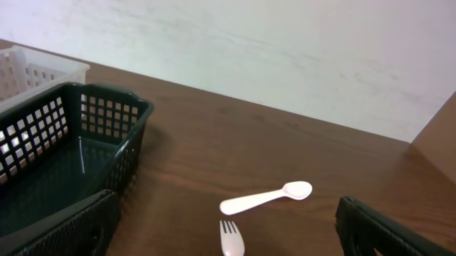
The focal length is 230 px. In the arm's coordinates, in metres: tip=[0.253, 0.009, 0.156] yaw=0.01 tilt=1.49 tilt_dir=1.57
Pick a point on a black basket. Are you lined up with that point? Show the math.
Black basket: at (107, 113)
Going straight down, the gripper lands: below the picture
Error right in the picture ≈ -0.156 m
Error up in the picture ≈ 0.229 m
Picture right, in the arm's axes = (cos(yaw), sin(yaw)) = (cos(0.01), sin(0.01)) = (1.000, 0.010)
Picture up, in the arm's axes = (-sin(yaw), cos(yaw)) = (-0.010, 1.000)
Move = error right × picture right + error up × picture up = -0.156 × (1.000, 0.010) + 0.229 × (-0.010, 1.000) = (-0.158, 0.227) m
New position = tip + move = (0.253, 0.009) + (-0.158, 0.227) = (0.095, 0.236) m
Length of the move = √((-0.158)² + 0.227²) = 0.277 m
Lined up (within 0.02 m)? 0.277 ≥ 0.02, so no
